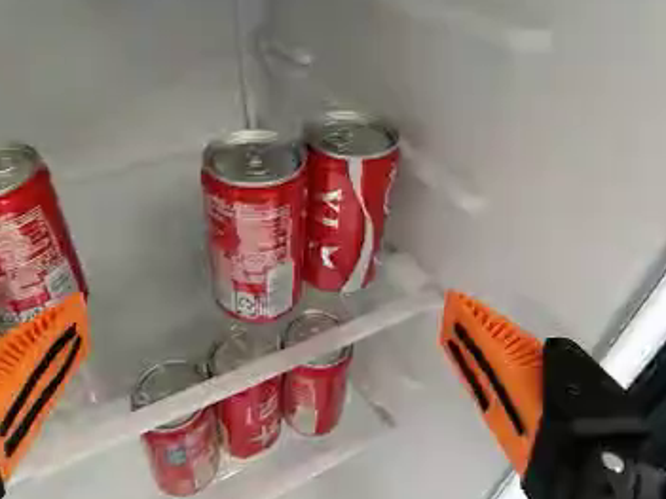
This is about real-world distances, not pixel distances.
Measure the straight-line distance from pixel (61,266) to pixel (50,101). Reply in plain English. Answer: distance from pixel (61,266) to pixel (50,101) is roughly 19.3 cm
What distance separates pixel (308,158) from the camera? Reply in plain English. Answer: The depth of pixel (308,158) is 24.4 cm.
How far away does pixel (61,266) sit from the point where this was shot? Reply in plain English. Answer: Pixel (61,266) sits 23.5 cm from the camera.
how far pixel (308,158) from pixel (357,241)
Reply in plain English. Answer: The vector from pixel (308,158) to pixel (357,241) has a length of 5.8 cm.
